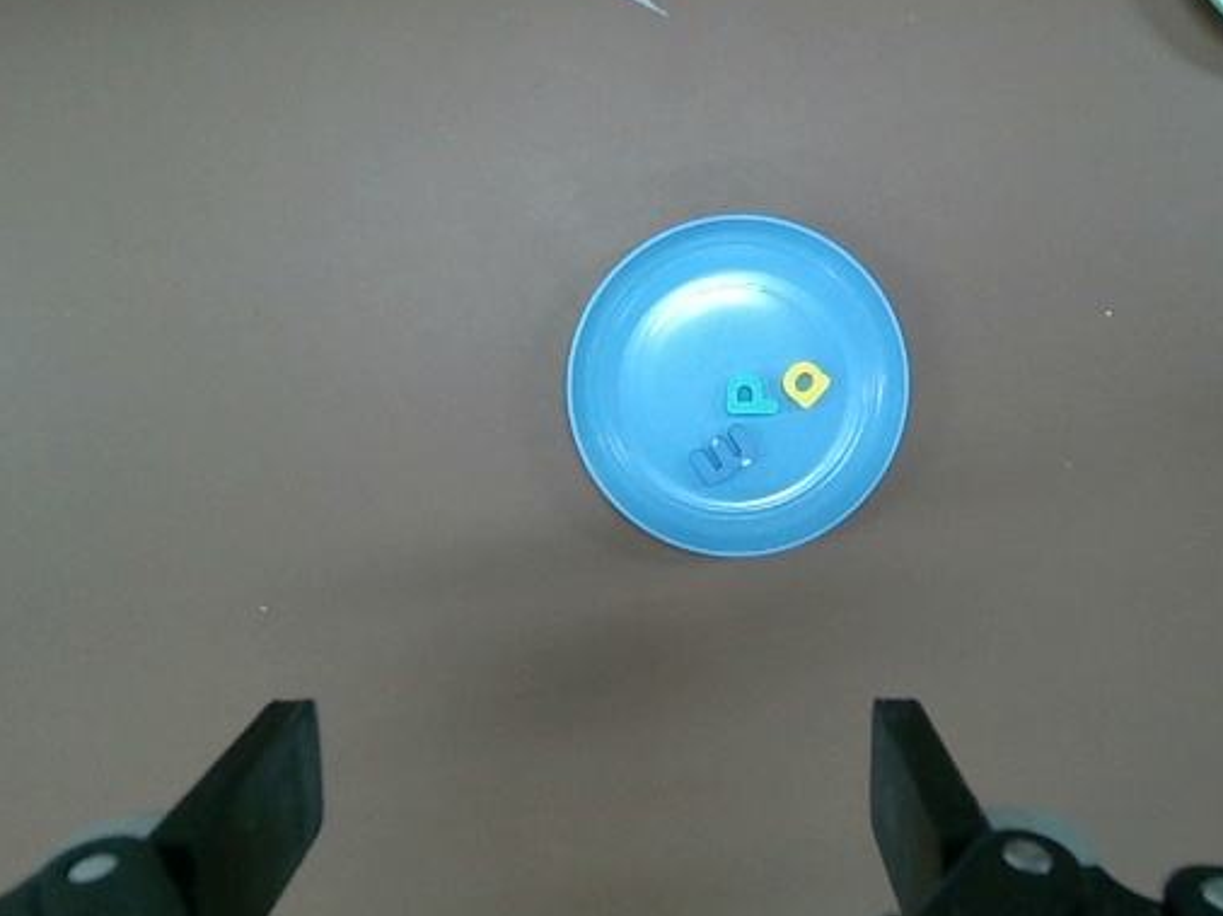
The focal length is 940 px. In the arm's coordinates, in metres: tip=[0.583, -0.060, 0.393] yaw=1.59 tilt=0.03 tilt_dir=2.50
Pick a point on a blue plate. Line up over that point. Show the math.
Blue plate: at (733, 465)
Spot straight below the gripper: (629, 429)
Error right in the picture ~ 0.062 m
Error up in the picture ~ -0.022 m
Picture right, in the arm's axes = (cos(yaw), sin(yaw)) = (cos(1.59), sin(1.59)) = (-0.019, 1.000)
Picture up, in the arm's axes = (-sin(yaw), cos(yaw)) = (-1.000, -0.019)
Move = error right * picture right + error up * picture up = 0.062 * (-0.019, 1.000) + (-0.022) * (-1.000, -0.019) = (0.021, 0.062) m
Target = tip + move = (0.583, -0.060) + (0.021, 0.062) = (0.604, 0.002) m
Length of the move = sqrt(0.021**2 + 0.062**2) = 0.065 m
Lined up to begin with (within 0.02 m)? 0.065 >= 0.02, so no
